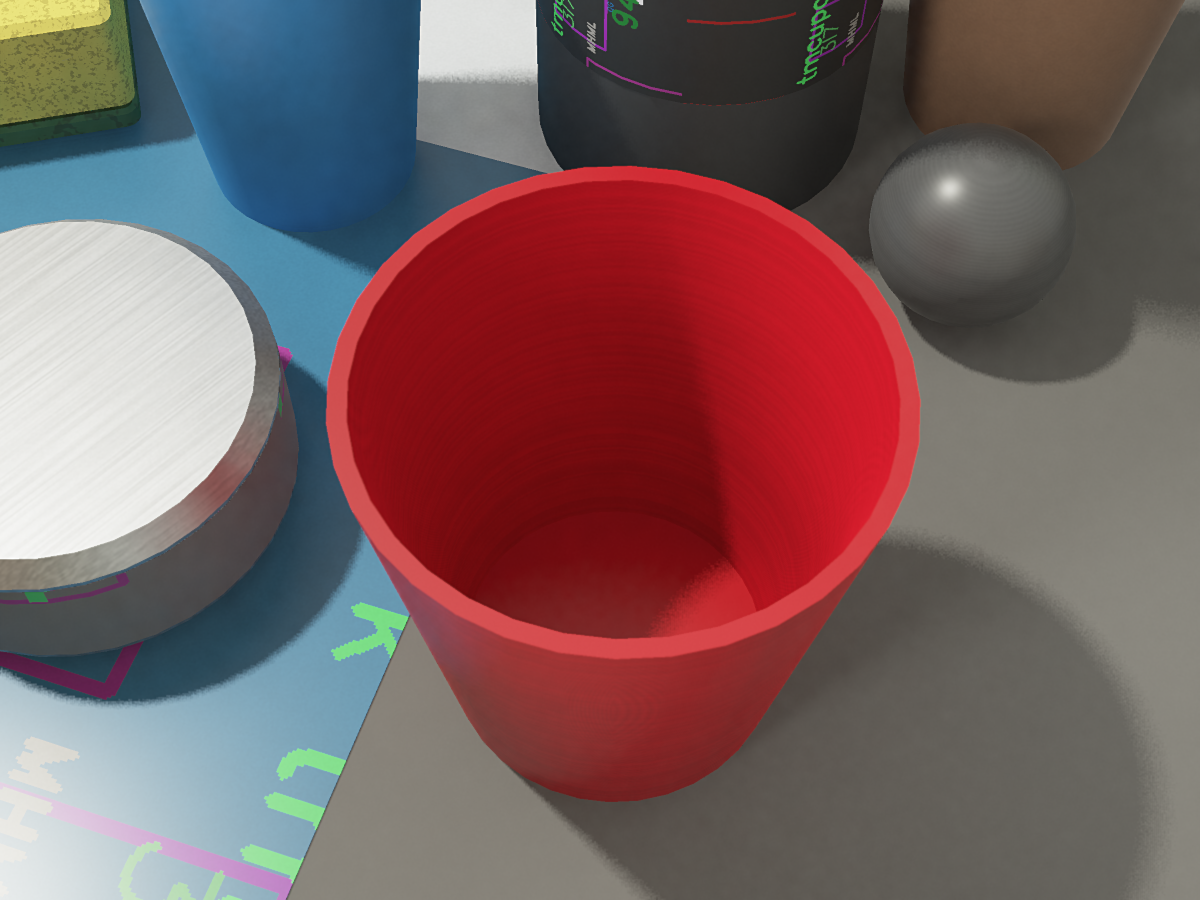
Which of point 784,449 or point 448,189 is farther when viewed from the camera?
point 448,189

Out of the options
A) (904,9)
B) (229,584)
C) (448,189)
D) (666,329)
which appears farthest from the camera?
(904,9)

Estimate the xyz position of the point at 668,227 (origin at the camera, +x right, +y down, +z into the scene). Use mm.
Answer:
(12, -37, 294)

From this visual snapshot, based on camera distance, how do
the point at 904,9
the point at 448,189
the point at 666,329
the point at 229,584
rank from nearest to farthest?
the point at 666,329, the point at 229,584, the point at 448,189, the point at 904,9

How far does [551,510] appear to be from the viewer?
34.7 cm

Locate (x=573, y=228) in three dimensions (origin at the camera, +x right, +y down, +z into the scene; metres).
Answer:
(-0.004, -0.037, 0.294)

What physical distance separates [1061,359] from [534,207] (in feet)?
0.470

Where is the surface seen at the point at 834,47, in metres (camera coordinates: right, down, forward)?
(0.048, -0.083, 0.360)

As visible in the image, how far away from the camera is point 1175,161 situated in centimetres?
40.8

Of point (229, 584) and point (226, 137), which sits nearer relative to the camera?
point (229, 584)

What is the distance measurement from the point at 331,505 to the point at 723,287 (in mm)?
102

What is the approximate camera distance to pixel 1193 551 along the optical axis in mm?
352

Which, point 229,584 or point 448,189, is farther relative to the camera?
point 448,189

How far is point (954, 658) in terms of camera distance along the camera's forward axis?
0.339 m

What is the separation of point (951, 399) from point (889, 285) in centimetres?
2.8

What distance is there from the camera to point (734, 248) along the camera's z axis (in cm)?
29.2

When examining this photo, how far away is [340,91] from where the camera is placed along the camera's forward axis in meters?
0.354

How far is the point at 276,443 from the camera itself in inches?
13.16

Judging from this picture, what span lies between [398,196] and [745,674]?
17.8cm

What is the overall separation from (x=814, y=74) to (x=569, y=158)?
63 mm

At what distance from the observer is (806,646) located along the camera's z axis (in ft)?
0.914

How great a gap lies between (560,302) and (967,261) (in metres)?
0.093

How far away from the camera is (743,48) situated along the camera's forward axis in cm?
34.8
